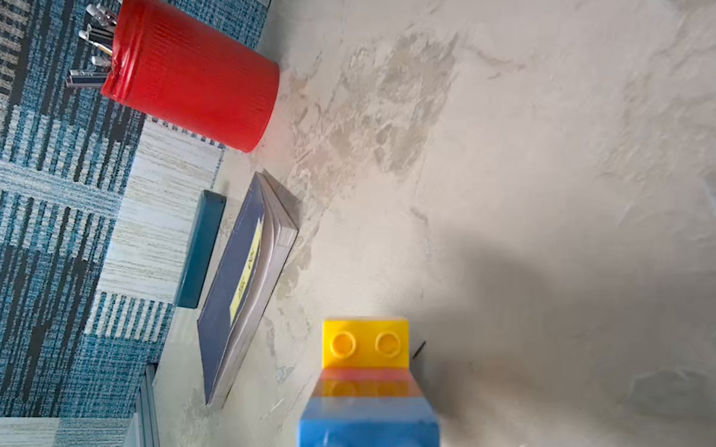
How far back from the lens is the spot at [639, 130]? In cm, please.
Approx. 14.1 cm
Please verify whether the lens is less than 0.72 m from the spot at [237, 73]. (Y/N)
Y
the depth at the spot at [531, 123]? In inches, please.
Approx. 7.0 in
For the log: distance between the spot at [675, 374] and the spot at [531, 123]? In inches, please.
Approx. 4.2 in
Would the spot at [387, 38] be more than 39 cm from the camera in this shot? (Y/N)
N
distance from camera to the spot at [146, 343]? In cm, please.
Approx. 67.2 cm
